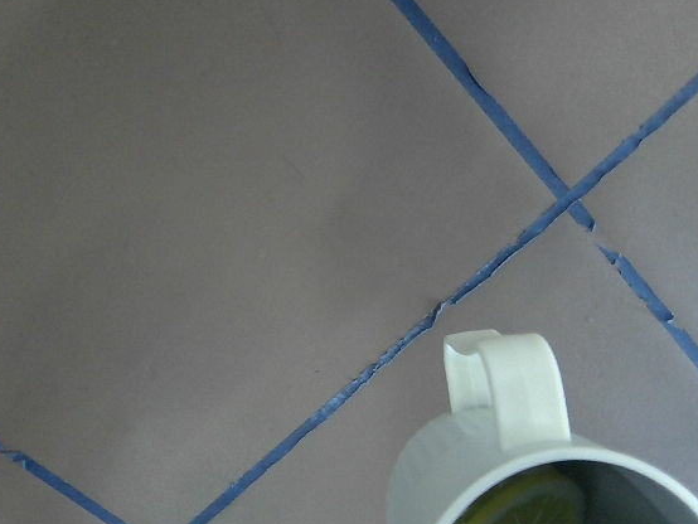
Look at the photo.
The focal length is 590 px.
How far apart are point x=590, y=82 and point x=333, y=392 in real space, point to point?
About 265 millimetres.
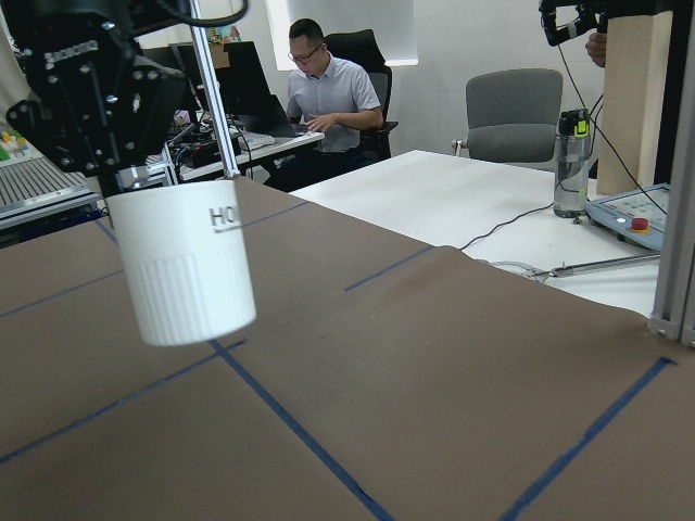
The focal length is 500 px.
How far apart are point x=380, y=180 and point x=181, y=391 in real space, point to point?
About 1087 millimetres.
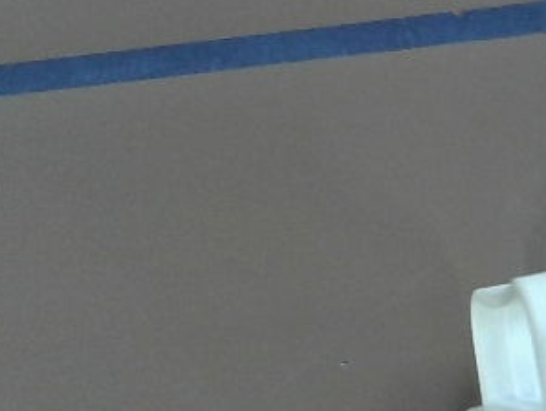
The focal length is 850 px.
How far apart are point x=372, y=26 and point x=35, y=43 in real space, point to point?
About 104 millimetres.
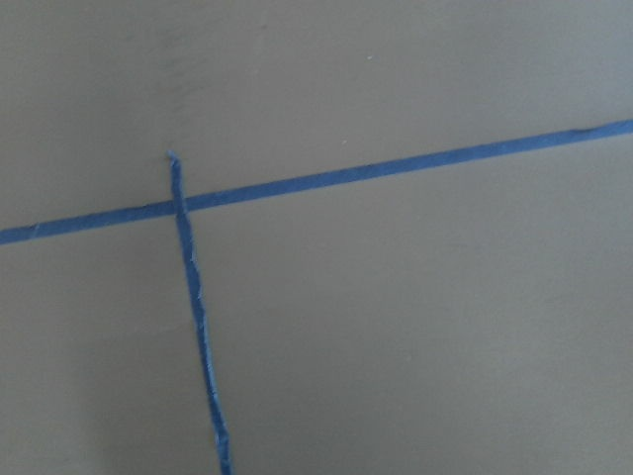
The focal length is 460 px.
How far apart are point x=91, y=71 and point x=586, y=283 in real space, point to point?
About 382 millimetres.
